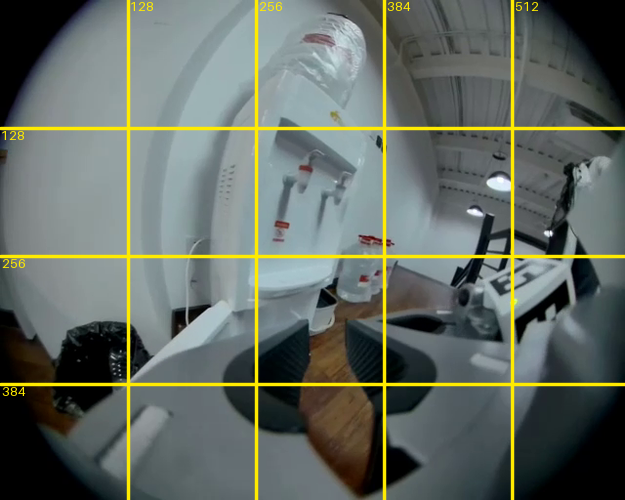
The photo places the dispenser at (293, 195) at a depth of twenty-eight centimetres.
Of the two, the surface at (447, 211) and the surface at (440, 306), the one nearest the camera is the surface at (440, 306).
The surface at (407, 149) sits one hundred forty-four centimetres from the camera.
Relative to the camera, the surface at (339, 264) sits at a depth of one hundred sixteen centimetres.
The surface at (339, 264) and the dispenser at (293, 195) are ninety-four centimetres apart.
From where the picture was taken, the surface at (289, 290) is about twenty-eight centimetres away.
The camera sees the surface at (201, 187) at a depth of forty-three centimetres.
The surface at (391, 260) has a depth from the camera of one hundred thirty-one centimetres.
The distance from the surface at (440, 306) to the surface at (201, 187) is two hundred four centimetres.
